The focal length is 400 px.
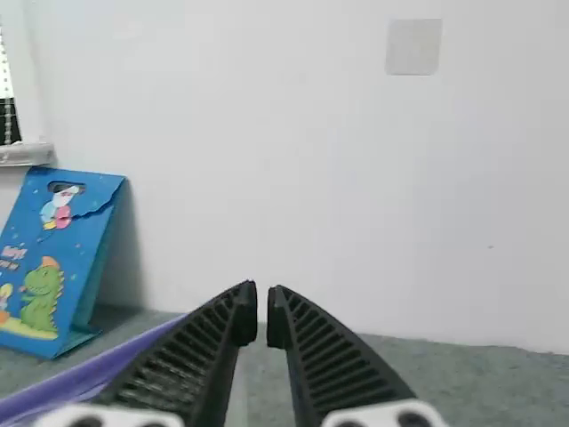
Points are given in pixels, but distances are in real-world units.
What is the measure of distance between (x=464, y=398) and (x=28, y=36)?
2.522ft

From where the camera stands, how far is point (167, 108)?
1.856 ft

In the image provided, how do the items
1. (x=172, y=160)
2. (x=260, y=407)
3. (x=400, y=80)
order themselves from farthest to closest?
(x=172, y=160), (x=400, y=80), (x=260, y=407)

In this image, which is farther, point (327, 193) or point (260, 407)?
point (327, 193)

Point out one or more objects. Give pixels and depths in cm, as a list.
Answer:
- bag (53, 258): 58.6 cm

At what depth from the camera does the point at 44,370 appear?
51.3 centimetres

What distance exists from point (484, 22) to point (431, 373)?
15.41 inches

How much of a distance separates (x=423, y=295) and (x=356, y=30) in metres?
0.34

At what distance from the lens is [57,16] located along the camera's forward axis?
1.929 ft

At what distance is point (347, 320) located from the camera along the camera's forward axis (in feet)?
1.83

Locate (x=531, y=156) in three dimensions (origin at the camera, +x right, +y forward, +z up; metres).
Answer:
(0.265, 0.449, 0.064)

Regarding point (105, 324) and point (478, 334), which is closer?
point (478, 334)

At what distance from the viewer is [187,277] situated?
62.2 cm

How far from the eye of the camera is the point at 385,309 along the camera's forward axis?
538mm

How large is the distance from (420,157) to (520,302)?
0.21 m

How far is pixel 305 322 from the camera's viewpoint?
109 millimetres

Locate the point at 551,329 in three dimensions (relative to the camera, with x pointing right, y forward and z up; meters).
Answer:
(0.310, 0.482, -0.139)

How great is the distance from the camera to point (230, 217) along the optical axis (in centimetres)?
57.6
